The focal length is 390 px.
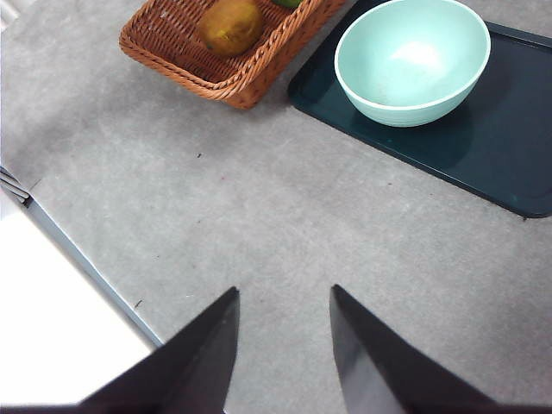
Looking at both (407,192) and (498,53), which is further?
(498,53)

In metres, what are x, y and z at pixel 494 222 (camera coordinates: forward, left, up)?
(0.299, -0.162, -0.012)

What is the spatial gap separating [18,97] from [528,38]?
2.040ft

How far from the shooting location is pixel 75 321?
0.364m

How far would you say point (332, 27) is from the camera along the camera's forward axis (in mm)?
435

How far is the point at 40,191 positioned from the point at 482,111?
1.546 ft

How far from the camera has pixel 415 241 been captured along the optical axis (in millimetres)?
309

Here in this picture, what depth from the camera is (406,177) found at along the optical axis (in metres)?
0.335

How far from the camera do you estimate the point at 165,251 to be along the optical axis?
14.56 inches

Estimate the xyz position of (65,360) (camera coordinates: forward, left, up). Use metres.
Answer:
(0.350, 0.195, -0.138)

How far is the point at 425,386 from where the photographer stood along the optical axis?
7.0 centimetres

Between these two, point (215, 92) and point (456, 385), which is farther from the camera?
point (215, 92)

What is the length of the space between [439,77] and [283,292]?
0.785ft

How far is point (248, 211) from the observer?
36.2 centimetres

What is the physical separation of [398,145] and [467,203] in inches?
2.98

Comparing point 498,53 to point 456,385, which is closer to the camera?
point 456,385

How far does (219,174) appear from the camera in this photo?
391mm

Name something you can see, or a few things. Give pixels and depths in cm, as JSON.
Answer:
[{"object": "golden fruit", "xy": [230, 24], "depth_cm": 40.5}, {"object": "basket", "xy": [251, 74], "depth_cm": 35.2}]
